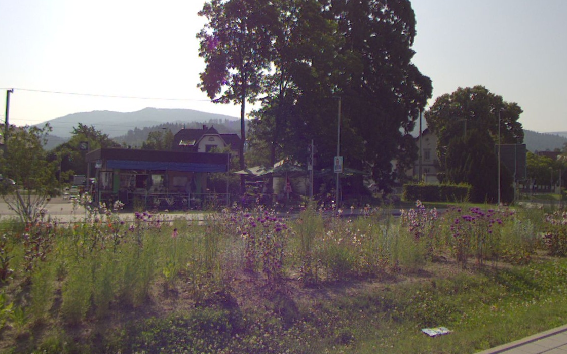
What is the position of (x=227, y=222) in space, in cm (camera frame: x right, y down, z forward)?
(-150, 116, 1322)

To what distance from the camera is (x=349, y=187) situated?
48133mm

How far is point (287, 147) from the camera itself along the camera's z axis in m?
38.7

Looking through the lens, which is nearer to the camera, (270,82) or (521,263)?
(521,263)

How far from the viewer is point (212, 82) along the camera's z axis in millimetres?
35797

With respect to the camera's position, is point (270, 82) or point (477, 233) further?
point (270, 82)

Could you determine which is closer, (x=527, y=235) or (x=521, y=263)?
(x=521, y=263)

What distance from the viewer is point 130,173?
33.1 m

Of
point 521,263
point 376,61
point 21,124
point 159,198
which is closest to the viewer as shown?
point 521,263

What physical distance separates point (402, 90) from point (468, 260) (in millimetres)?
38857

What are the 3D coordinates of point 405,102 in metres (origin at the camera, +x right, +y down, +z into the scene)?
(11.44, -6.83, 48.27)

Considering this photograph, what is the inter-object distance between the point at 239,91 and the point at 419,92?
20555 mm

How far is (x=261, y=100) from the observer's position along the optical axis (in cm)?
3800

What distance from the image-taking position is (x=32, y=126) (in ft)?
40.3

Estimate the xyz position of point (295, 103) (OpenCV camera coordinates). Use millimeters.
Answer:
(780, -4942, 34938)

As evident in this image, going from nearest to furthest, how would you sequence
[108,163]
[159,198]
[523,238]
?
[523,238] → [108,163] → [159,198]

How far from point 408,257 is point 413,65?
1709 inches

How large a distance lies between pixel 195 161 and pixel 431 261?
25.5 meters

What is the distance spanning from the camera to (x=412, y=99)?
4875 centimetres

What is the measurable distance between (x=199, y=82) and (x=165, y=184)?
29.8 feet

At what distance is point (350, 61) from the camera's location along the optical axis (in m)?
38.0

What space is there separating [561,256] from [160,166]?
2880 centimetres

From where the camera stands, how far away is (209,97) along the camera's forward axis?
124 feet
